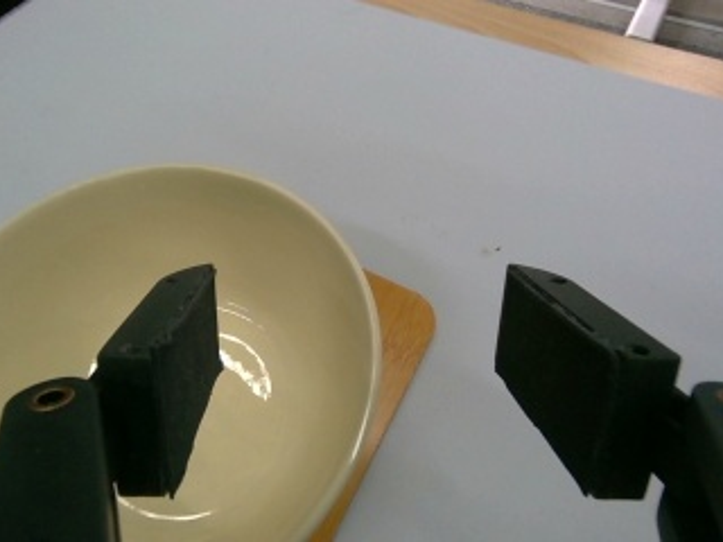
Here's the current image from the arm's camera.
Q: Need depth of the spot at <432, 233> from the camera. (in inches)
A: 8.8 in
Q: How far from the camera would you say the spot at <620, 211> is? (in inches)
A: 9.3 in
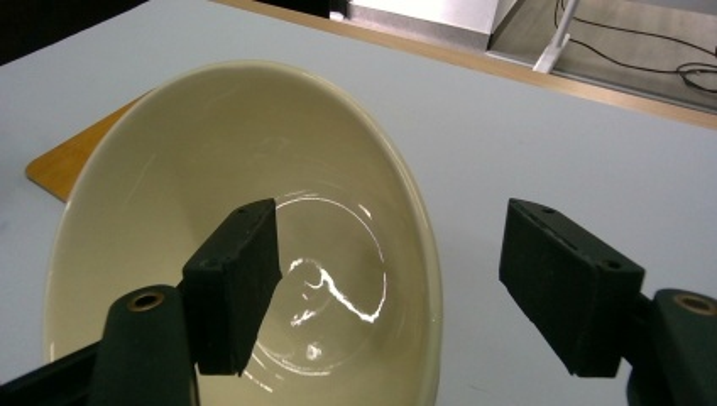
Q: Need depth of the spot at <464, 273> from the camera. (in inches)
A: 9.1 in
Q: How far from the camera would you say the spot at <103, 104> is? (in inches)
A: 13.9 in
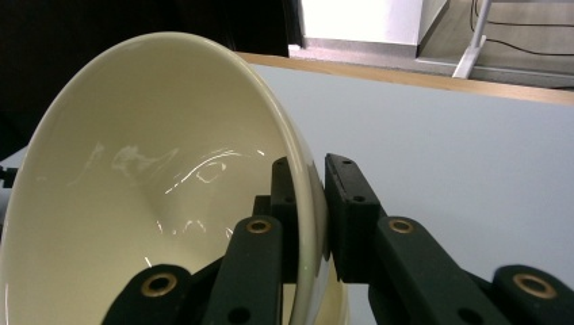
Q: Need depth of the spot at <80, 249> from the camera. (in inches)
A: 6.1 in
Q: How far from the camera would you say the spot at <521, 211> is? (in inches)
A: 9.5 in
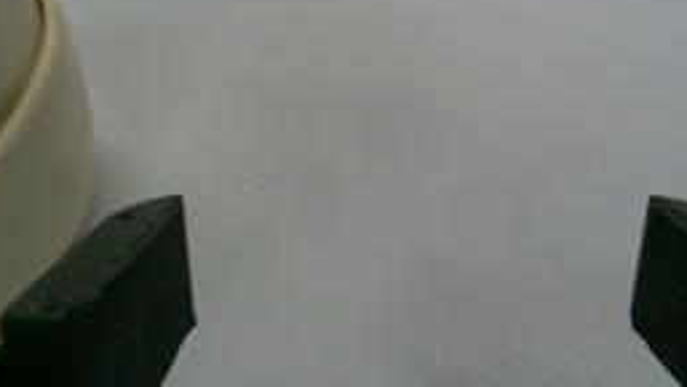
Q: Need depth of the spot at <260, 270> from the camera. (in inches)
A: 6.5 in
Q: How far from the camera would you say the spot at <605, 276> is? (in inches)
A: 6.1 in
